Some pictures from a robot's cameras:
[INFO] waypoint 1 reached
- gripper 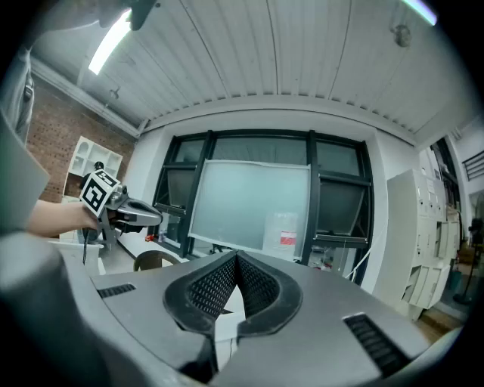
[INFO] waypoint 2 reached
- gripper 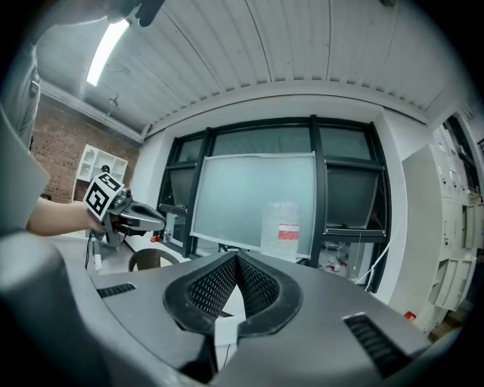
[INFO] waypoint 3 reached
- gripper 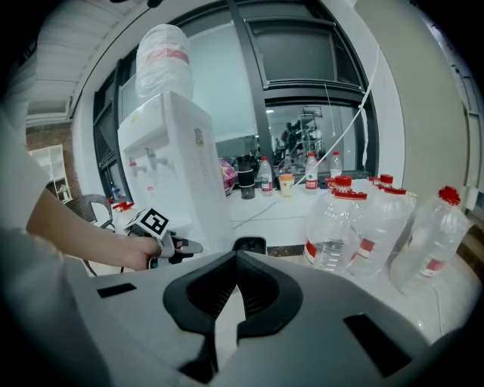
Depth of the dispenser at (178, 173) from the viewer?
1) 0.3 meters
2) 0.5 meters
1)
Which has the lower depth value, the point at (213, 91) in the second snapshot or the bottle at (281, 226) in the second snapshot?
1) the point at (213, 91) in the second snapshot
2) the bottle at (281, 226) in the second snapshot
2)
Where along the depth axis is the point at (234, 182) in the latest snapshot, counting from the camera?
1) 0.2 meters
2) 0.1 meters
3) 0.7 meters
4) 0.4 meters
3)
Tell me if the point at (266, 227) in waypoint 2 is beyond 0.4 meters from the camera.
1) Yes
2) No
1)
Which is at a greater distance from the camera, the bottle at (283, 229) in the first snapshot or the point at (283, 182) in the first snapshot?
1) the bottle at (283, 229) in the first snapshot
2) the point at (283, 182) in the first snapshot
2)
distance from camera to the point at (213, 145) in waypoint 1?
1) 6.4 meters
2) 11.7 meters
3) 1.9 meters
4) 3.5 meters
3)
